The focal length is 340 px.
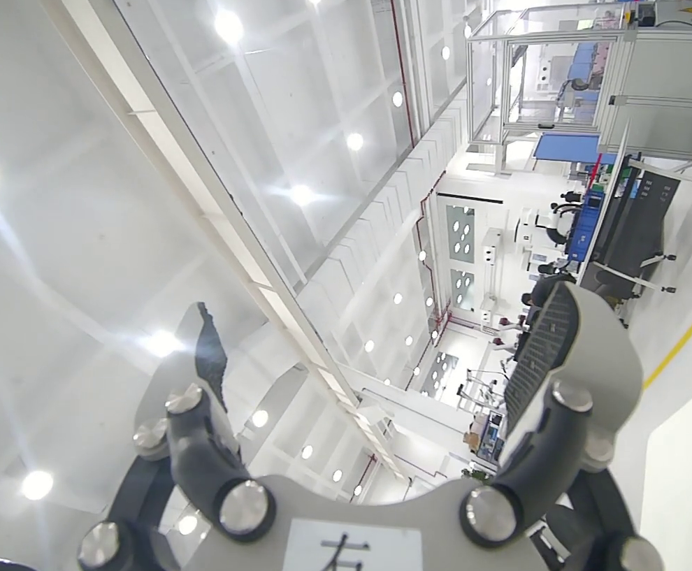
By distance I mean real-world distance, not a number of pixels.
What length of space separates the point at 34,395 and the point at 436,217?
653.2 centimetres

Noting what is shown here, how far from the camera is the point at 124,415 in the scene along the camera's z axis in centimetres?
321.0

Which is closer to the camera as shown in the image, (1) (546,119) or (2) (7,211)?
(2) (7,211)

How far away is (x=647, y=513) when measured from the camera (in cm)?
56.6

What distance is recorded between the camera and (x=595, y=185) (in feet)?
8.779

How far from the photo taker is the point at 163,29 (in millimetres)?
2758

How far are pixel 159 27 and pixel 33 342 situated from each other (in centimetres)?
282.3

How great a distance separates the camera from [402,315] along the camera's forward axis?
21.927 ft

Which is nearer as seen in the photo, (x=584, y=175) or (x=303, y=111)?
(x=303, y=111)

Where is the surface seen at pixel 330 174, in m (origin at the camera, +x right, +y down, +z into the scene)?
(-0.174, -1.597, 4.766)

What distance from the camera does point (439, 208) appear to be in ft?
22.287

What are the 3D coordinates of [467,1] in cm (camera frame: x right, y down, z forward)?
(207.0, -481.0, 531.9)

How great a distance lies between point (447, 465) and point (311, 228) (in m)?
4.984

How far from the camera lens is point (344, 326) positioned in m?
5.312

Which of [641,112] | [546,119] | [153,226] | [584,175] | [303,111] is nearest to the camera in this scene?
[641,112]

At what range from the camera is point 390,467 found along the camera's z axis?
652.6cm

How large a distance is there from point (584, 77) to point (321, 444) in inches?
226.82

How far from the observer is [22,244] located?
7.990ft

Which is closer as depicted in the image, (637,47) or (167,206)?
(637,47)

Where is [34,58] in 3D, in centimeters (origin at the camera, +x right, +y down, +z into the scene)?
(-225.5, -163.9, 223.3)

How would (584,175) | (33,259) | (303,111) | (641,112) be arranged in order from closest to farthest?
(641,112)
(33,259)
(303,111)
(584,175)

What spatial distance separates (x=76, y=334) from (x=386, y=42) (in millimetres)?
5340

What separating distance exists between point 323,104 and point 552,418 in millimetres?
4917
